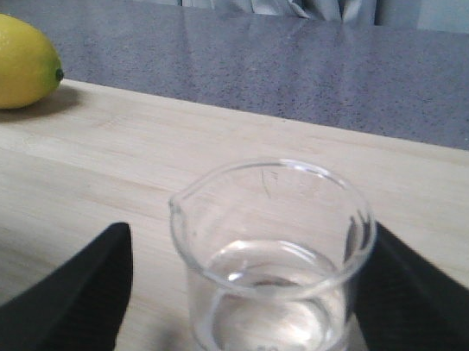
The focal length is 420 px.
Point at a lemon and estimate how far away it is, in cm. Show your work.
Position in the image: (14, 64)
Edge pixels: (15, 18), (15, 107)
Apparent span = 107 − 18 = 89 px
Real span ≈ 5.8 cm
Depth = focal length × real span / apparent span = 420 × 5.8 / 89 = 27.4 cm
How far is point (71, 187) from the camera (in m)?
0.214
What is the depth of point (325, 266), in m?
0.119
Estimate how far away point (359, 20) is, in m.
0.544
